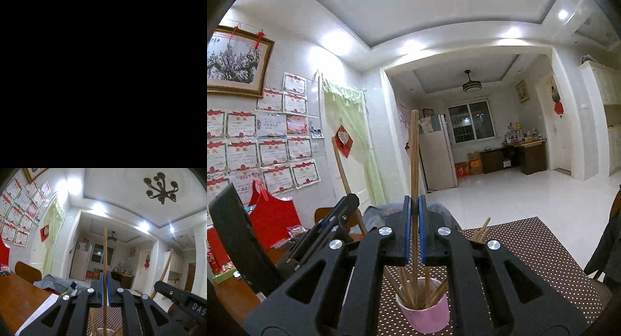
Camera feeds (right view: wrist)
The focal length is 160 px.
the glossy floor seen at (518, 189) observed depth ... 2.352m.
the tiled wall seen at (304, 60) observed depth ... 1.079m.
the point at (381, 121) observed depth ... 2.265m.
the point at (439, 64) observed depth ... 2.787m.
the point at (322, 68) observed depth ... 1.369m.
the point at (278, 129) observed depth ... 0.846m.
